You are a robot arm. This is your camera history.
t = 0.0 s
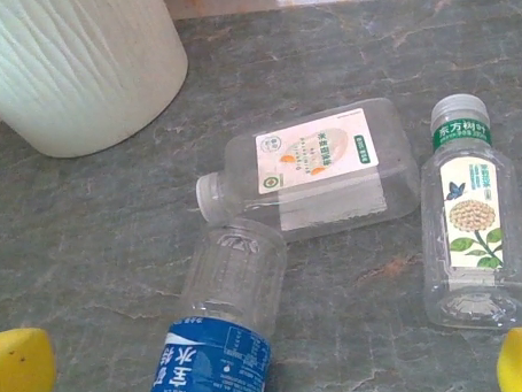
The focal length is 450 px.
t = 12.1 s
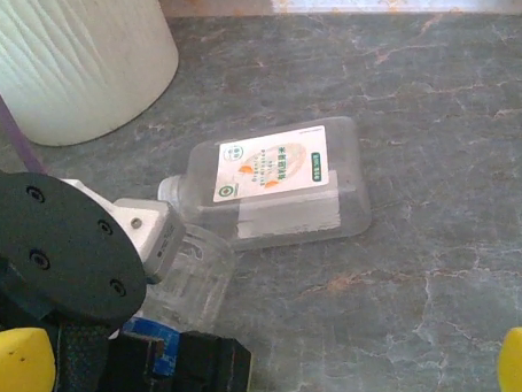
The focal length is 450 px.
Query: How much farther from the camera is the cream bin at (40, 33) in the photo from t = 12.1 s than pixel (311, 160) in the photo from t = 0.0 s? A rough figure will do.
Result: 81 millimetres
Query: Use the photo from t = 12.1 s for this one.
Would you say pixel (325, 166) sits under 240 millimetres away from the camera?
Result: no
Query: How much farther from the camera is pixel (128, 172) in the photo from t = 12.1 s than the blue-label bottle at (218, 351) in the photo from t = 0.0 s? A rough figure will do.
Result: 209 millimetres
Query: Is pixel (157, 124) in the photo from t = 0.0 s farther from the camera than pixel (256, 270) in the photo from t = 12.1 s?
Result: yes
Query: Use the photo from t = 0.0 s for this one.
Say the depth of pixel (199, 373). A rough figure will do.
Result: 244 millimetres
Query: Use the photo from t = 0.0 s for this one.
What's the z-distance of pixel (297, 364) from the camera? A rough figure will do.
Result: 293 millimetres
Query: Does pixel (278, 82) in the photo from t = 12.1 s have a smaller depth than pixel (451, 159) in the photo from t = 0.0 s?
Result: no
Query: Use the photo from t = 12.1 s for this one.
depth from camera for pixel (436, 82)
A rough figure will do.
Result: 418 millimetres
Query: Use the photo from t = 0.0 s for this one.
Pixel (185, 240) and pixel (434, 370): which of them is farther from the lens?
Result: pixel (185, 240)
